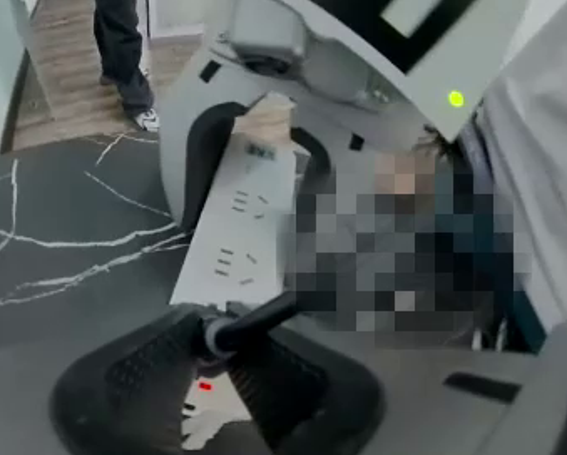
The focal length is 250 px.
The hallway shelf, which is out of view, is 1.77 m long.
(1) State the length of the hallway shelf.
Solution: 1.77 m
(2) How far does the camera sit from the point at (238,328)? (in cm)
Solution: 7.3 cm.
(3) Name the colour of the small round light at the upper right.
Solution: Yellow-green
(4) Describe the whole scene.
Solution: A wrist or hand-held camera looks past dark gripper jaws at a white power strip above a dark, white-veined surface. Grey and white equipment stands behind it, and part of the picture on the right is pixelated. A person's lower legs are visible on a wood-look floor at the upper left.
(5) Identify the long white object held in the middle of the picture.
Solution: It is a white power strip with several sockets.
